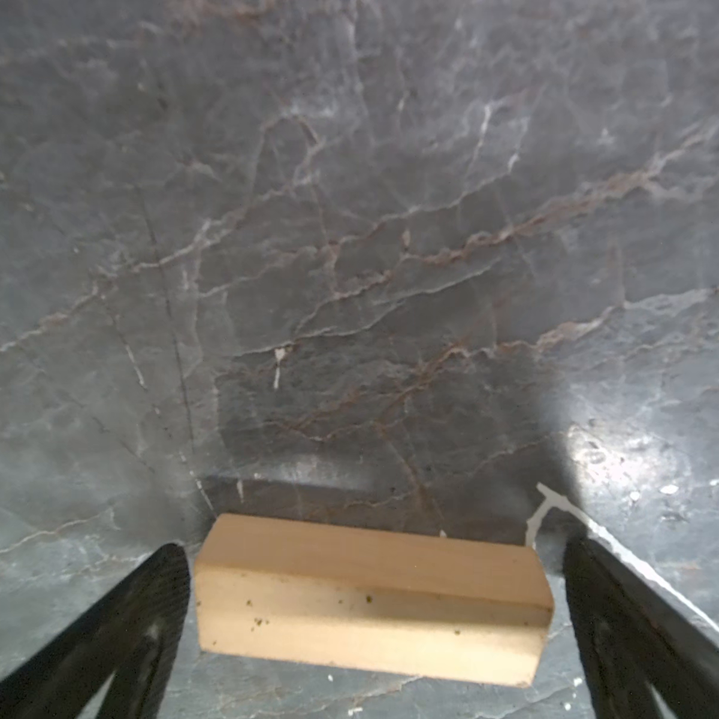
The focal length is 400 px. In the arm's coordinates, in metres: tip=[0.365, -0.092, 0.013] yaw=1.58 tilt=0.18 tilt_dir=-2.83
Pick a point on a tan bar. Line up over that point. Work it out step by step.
Tan bar: pixel (308, 592)
Going straight down, the gripper lands at: (374, 573)
Error right in the image ~ -0.013 m
Error up in the image ~ 0.004 m
Image right, in the arm's axes = (cos(yaw), sin(yaw)) = (cos(1.58), sin(1.58)) = (-0.009, 1.000)
Image up, in the arm's axes = (-sin(yaw), cos(yaw)) = (-1.000, -0.009)
Move = error right * image right + error up * image up = -0.013 * (-0.009, 1.000) + 0.004 * (-1.000, -0.009) = (-0.004, -0.013) m
New position = tip + move = (0.365, -0.092) + (-0.004, -0.013) = (0.361, -0.105) m
Length of the move = sqrt((-0.004)**2 + (-0.013)**2) = 0.014 m
Already lined up (within 0.02 m)? 0.014 < 0.02, so yes
